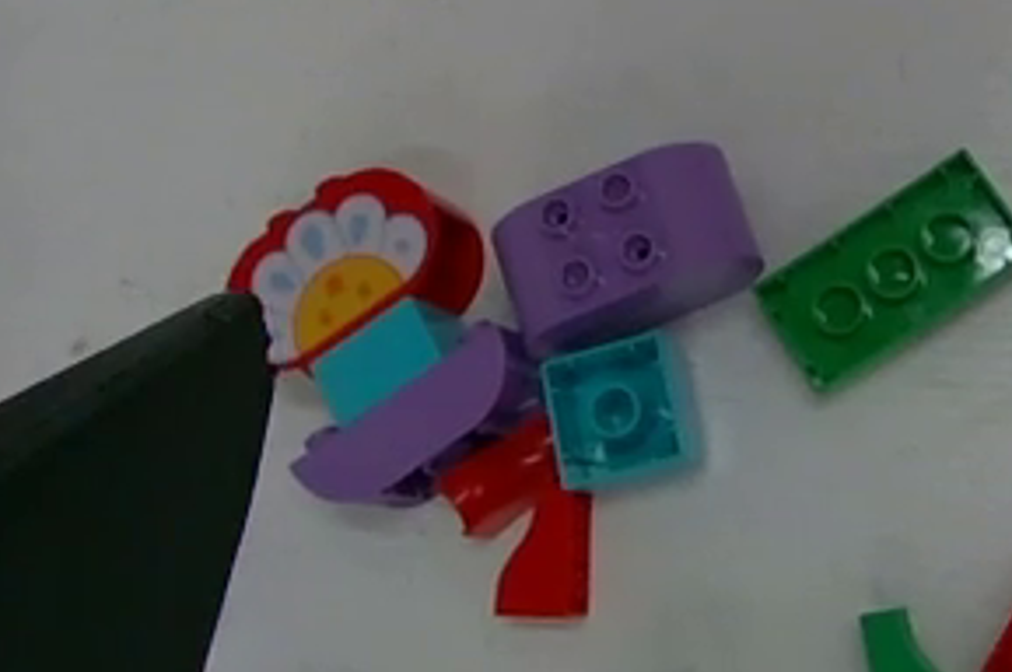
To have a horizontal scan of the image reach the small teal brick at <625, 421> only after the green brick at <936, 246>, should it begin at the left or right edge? right
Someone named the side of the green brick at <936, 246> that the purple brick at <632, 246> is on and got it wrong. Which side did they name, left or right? right
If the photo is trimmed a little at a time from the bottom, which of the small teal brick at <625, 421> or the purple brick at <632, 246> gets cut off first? the small teal brick
